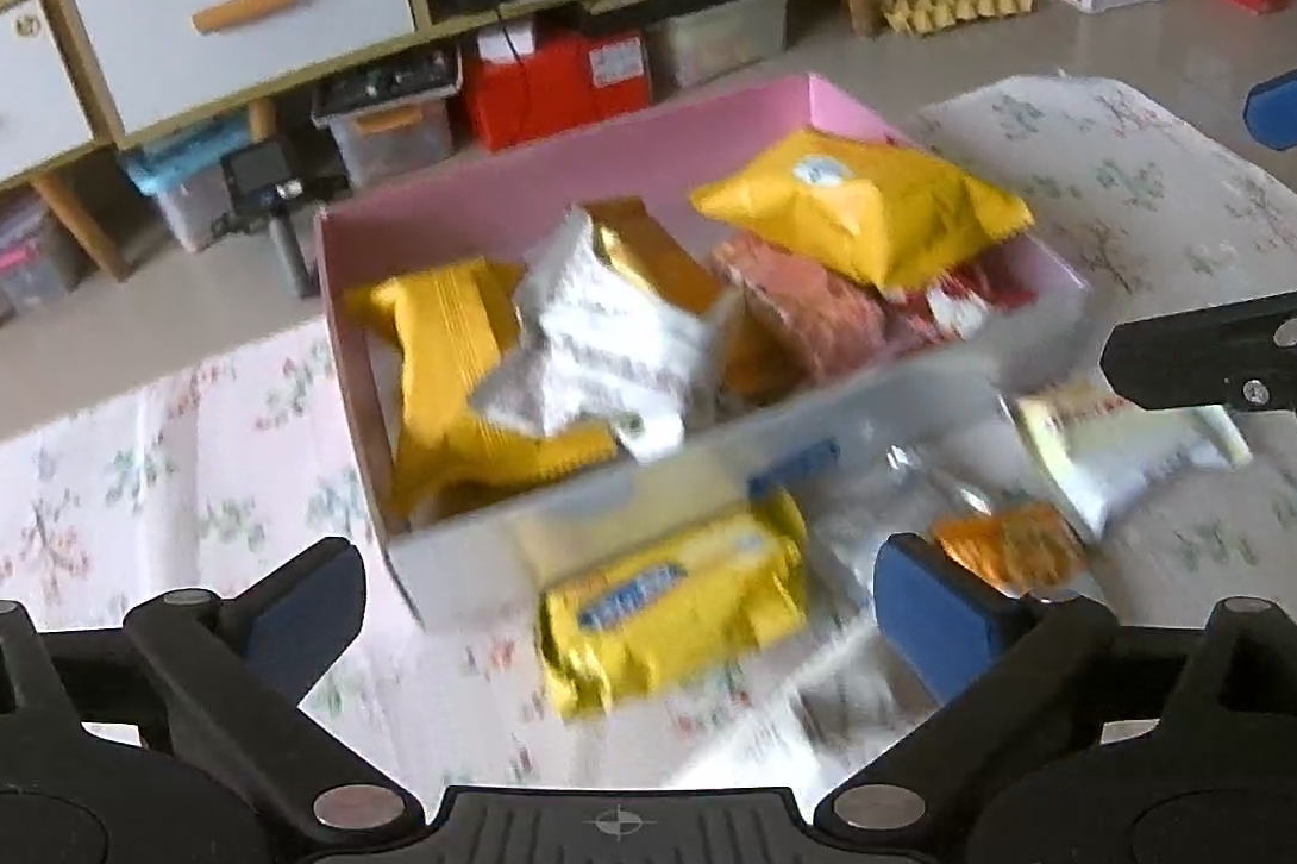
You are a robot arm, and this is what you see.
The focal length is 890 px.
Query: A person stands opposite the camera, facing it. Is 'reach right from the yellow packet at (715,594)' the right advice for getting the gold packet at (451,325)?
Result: yes
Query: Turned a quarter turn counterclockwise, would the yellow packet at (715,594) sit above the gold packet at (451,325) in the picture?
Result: yes
